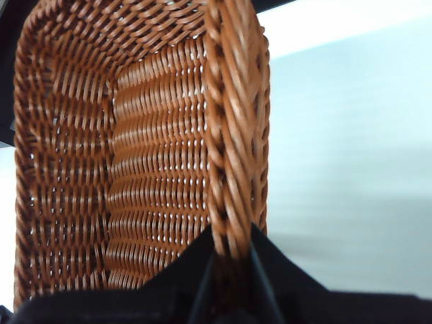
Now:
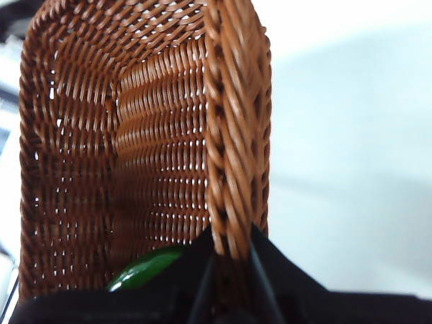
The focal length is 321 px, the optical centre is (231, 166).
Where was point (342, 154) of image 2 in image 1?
hidden
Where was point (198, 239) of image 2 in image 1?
on the gripper
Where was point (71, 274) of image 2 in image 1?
moved
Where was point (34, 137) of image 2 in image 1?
moved
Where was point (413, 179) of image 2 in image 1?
[292, 242]
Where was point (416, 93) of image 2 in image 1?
[286, 168]
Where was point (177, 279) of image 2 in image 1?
on the gripper
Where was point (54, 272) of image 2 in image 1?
moved
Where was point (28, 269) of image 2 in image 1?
moved
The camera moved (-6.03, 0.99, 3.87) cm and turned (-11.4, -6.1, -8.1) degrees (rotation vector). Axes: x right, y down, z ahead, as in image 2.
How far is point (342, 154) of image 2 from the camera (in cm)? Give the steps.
Same point in image 1: hidden, so can't triangulate
Depth by eye ≈ 28.6 cm
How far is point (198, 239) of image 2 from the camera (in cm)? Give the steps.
Same point in image 1: it moves with the camera, so can't triangulate
Depth by eye ≈ 10.9 cm
